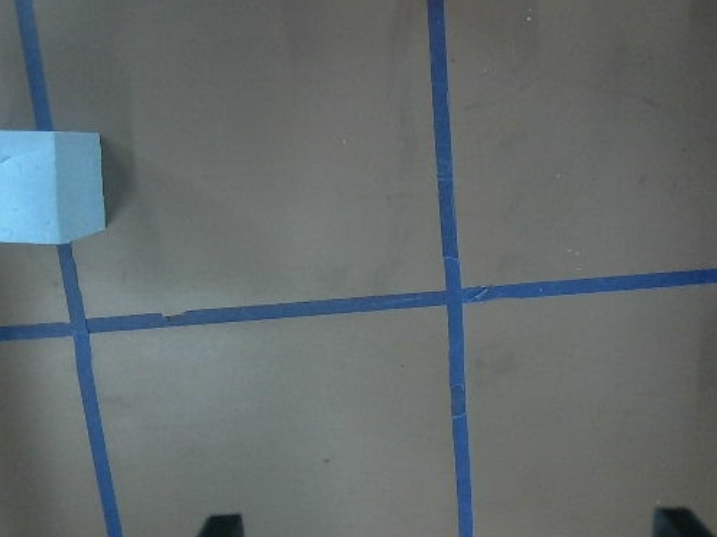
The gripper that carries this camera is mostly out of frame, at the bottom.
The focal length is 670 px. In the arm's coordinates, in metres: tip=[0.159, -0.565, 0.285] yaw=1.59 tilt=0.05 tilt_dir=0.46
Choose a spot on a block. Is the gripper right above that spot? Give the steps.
Block: at (36, 182)
Spot straight below the gripper: (404, 305)
Gap right in the picture ≈ -0.196 m
Gap up in the picture ≈ 0.084 m
Picture right, in the arm's axes = (cos(yaw), sin(yaw)) = (cos(1.59), sin(1.59)) = (-0.019, 1.000)
Picture up, in the arm's axes = (-sin(yaw), cos(yaw)) = (-1.000, -0.019)
Move = gap right × picture right + gap up × picture up = -0.196 × (-0.019, 1.000) + 0.084 × (-1.000, -0.019) = (-0.080, -0.198) m
Target = tip + move = (0.159, -0.565) + (-0.080, -0.198) = (0.079, -0.763) m
Distance to move = √((-0.080)² + (-0.198)²) = 0.214 m
Lined up (within 0.02 m)? 0.214 ≥ 0.02, so no
